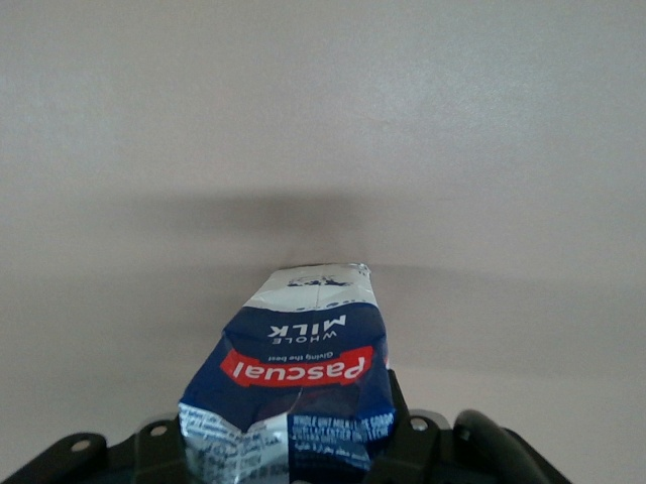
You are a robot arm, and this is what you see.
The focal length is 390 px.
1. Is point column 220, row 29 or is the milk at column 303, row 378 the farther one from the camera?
Point column 220, row 29
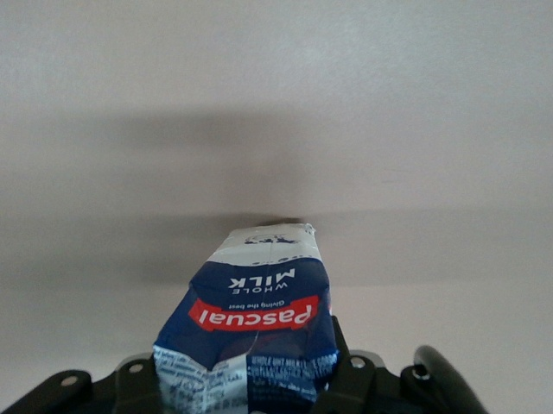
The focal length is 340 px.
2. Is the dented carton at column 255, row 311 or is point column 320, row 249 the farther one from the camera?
Point column 320, row 249
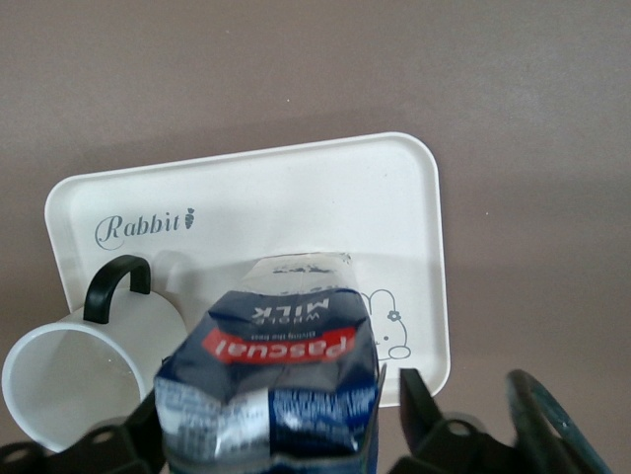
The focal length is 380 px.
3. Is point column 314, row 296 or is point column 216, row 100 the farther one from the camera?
Point column 216, row 100
